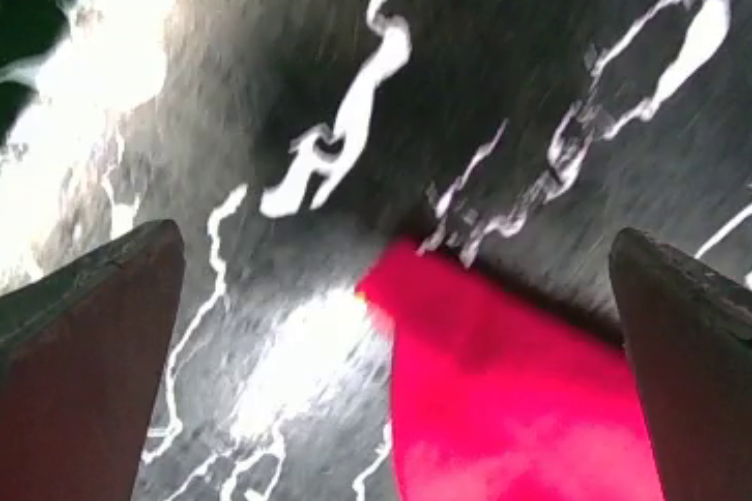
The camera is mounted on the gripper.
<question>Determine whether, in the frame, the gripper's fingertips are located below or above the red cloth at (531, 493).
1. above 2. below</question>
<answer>1</answer>
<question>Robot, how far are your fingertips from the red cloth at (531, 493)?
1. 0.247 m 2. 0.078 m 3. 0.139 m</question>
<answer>2</answer>
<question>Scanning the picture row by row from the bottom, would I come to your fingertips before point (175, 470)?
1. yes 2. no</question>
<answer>2</answer>
